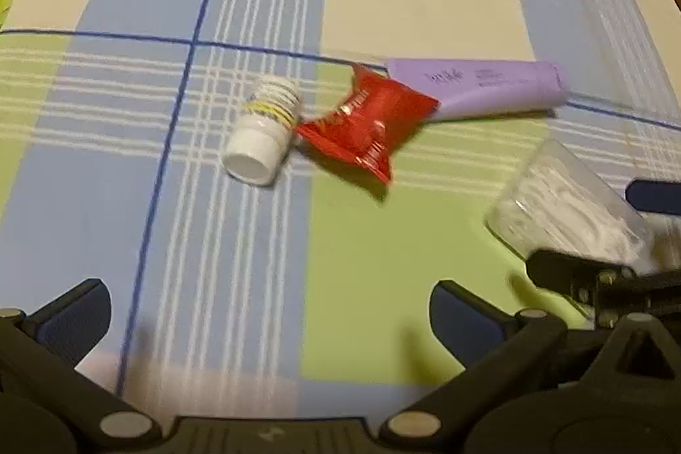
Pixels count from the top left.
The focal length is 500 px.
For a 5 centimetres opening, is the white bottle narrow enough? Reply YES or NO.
YES

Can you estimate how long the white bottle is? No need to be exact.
It measures roughly 5 centimetres.

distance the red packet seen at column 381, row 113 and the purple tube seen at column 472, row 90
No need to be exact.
The distance is about 7 centimetres.

